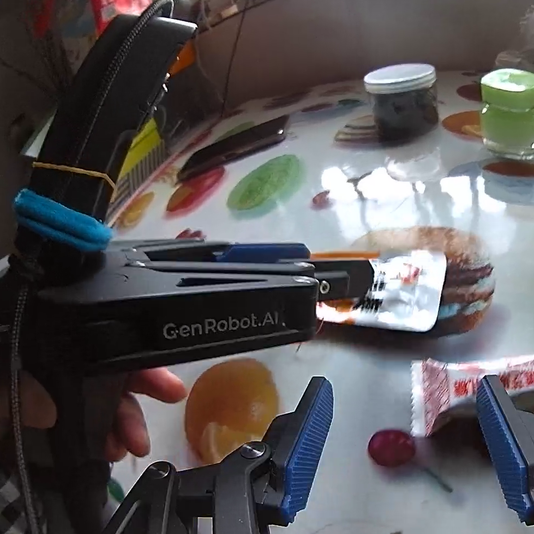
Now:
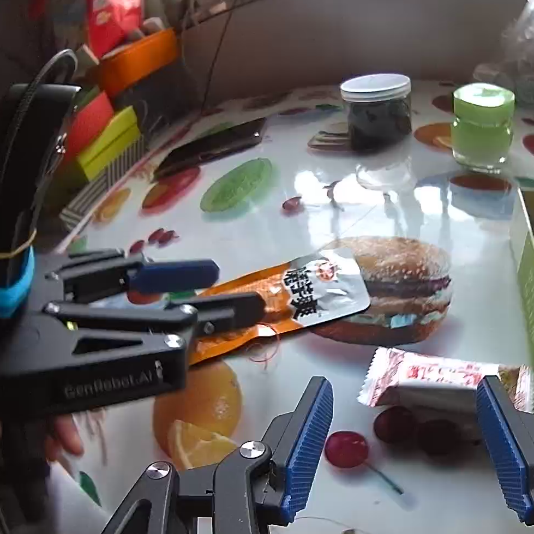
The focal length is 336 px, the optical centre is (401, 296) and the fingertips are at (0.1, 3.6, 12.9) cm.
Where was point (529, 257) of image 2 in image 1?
out of view
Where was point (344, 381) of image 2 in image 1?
[391, 376]
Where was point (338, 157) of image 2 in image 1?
[366, 150]
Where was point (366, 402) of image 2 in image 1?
[414, 398]
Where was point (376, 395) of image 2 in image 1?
[424, 390]
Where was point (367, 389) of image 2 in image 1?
[415, 385]
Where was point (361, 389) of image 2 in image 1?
[410, 384]
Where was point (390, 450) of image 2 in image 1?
[438, 447]
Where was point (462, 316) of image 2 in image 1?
[506, 305]
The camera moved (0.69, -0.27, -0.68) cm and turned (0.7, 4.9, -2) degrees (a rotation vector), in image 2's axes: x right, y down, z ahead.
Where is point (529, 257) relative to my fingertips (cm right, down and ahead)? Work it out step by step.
In image 1: out of view, so can't triangulate
Estimated depth ≈ 16.2 cm
Right of the camera ≈ 6.5 cm
Down from the camera ≈ -2.0 cm
Offset = (right, down, depth) - fingertips = (6.5, -2.0, 16.2) - (0.1, 3.6, 12.9) = (6.4, -5.6, 3.3) cm
Between the fingers? no
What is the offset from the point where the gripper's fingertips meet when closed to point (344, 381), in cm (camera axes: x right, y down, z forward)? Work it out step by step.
In image 1: (391, 376)
Lens distortion: too large to triangulate
Estimated depth ≈ 16.0 cm
Right of the camera = (x - centre x) · depth / focal length = (344 - 401) · 16.0 / 336 = -2.7 cm
Down from the camera = (y - centre y) · depth / focal length = (381 - 296) · 16.0 / 336 = 4.0 cm
Offset = (right, down, depth) - fingertips = (-2.7, 4.0, 16.0) - (0.1, 3.6, 12.9) = (-2.8, 0.4, 3.1) cm
Between the fingers? no
